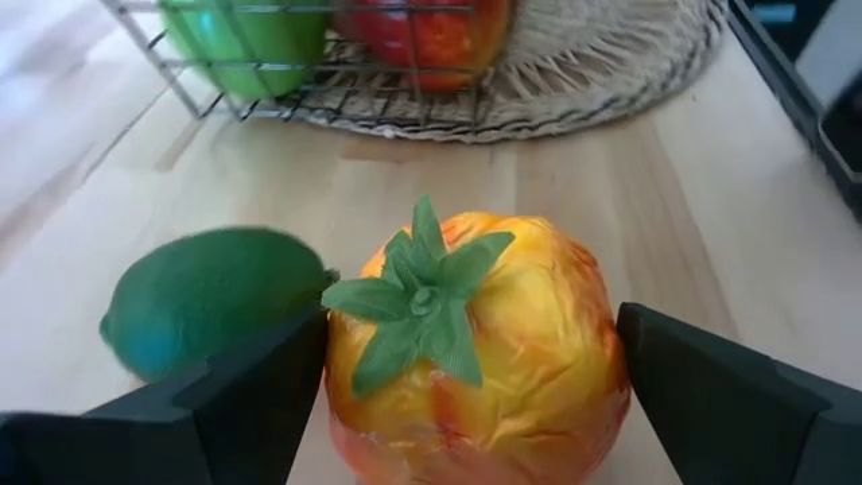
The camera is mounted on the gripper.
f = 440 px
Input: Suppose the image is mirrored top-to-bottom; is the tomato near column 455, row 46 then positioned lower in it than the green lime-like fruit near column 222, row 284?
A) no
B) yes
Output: B
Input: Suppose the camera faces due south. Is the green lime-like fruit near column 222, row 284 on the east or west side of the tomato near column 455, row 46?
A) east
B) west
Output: A
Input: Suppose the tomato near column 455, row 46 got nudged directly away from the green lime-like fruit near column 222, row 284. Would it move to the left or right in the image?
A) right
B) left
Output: A
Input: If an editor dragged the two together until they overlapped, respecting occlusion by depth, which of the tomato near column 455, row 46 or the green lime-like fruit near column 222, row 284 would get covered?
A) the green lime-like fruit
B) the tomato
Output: B
